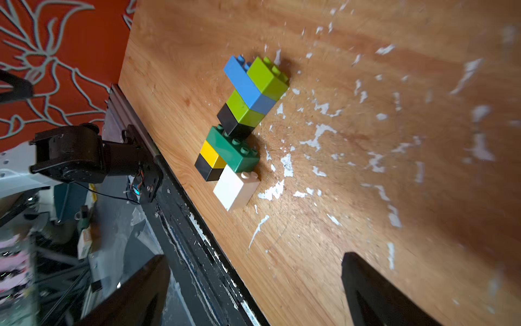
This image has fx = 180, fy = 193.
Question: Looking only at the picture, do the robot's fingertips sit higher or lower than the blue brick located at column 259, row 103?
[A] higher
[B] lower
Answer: B

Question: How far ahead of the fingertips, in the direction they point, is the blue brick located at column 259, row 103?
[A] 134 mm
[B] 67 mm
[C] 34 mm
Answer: A

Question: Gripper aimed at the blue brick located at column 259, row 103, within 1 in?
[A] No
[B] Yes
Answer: A

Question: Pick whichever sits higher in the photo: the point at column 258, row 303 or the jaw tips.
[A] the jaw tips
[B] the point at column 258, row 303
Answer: A

